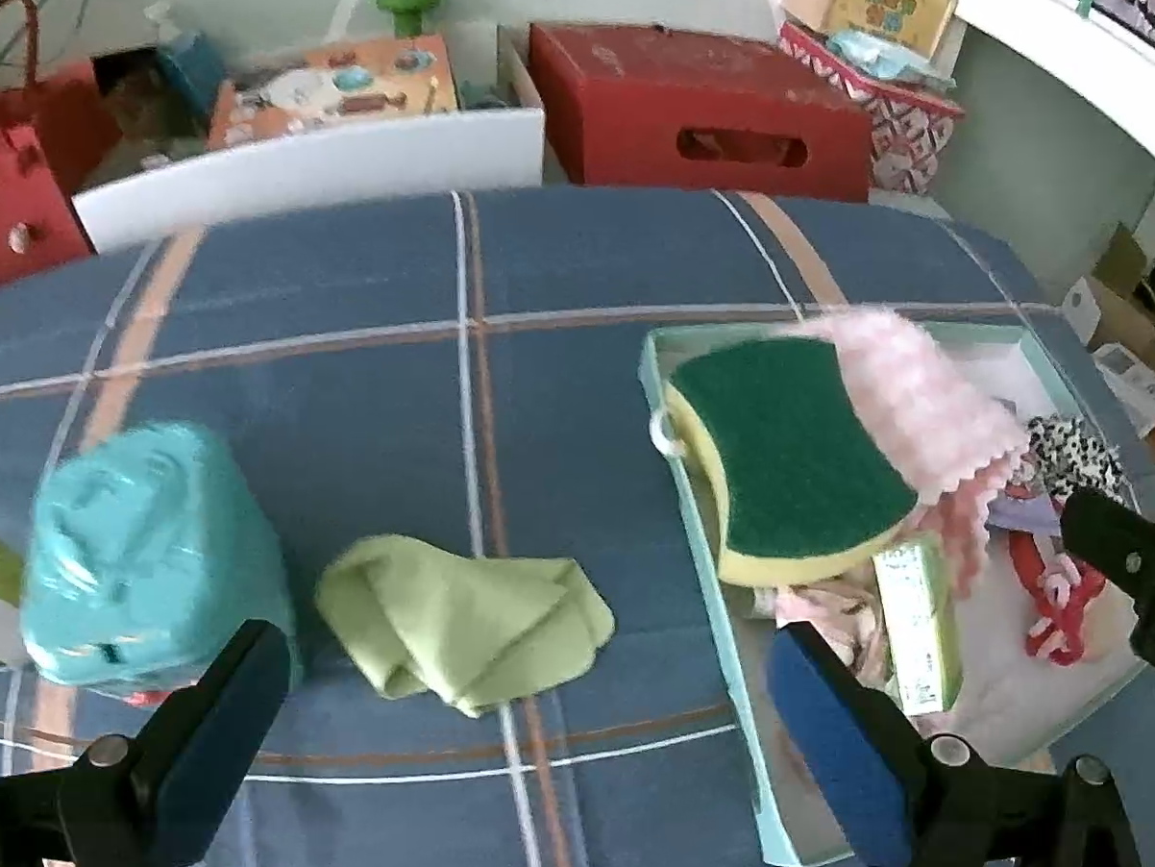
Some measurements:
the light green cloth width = 53 millimeters.
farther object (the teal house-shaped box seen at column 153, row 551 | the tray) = The tray.
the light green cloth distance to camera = 199 millimeters.
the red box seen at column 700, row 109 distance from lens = 451 millimeters.
